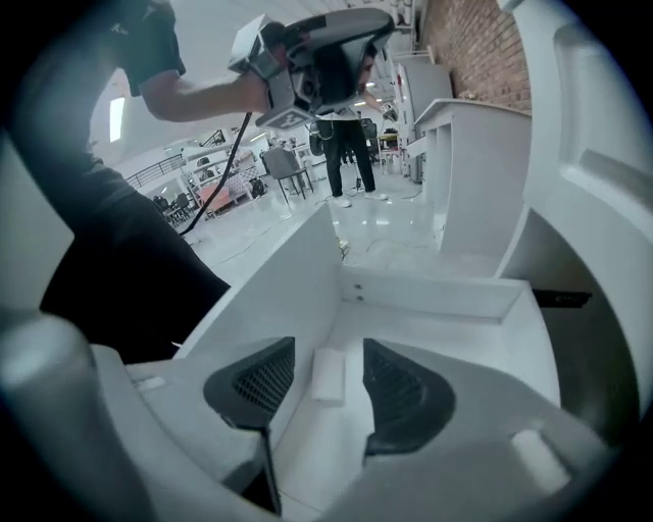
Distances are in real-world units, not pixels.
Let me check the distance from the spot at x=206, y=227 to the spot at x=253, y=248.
1.98 m
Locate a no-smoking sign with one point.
Not in this picture
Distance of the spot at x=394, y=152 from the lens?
2.40 m
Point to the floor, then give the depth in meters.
x=465, y=342, 0.17 m
